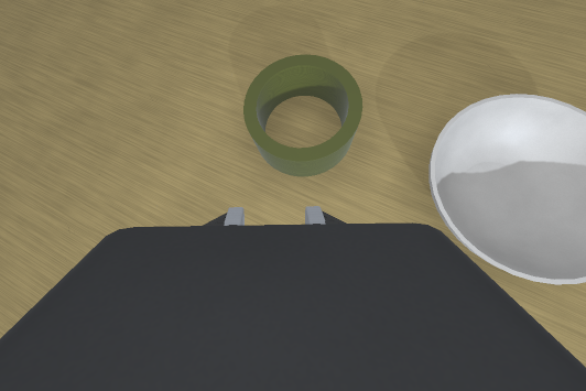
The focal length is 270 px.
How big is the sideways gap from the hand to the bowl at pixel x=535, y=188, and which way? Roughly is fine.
Right: 22 cm
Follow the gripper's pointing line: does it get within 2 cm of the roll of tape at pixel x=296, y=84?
No
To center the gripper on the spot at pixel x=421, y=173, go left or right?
Right
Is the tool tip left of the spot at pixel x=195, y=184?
No
